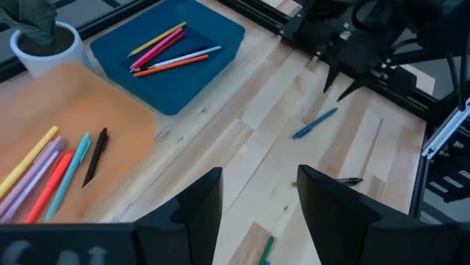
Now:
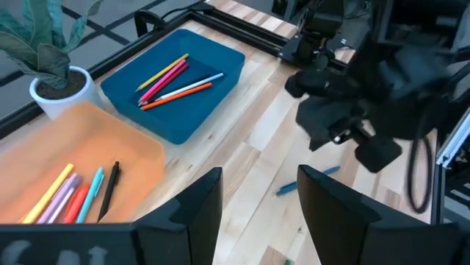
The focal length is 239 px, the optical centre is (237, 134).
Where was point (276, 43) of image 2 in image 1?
[278, 20]
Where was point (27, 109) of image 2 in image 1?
[7, 64]
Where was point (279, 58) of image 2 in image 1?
[279, 36]
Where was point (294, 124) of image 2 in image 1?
[288, 105]
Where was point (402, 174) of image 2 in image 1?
[389, 162]
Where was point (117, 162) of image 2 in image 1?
[105, 128]
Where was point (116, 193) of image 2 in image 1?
[103, 160]
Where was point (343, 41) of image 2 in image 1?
[345, 25]
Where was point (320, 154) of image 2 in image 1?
[312, 137]
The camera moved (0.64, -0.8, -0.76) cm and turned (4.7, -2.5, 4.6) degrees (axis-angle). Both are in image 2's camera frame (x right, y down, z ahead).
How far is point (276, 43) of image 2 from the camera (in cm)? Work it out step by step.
In image 1: (278, 20)
Lens distortion: small
With the camera's turn undone = (278, 20) rotated by (-4.7, 2.5, -4.6) degrees = (279, 39)
Disparity in y = 39 − 43 = -4 px, too small to triangulate
Depth by eye ≈ 68.7 cm
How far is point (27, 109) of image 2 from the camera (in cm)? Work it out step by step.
In image 1: (7, 64)
Lens distortion: small
With the camera's turn undone = (7, 64) rotated by (-4.7, 2.5, -4.6) degrees = (26, 104)
Disparity in y = 104 − 109 = -5 px, too small to triangulate
Depth by eye ≈ 44.7 cm
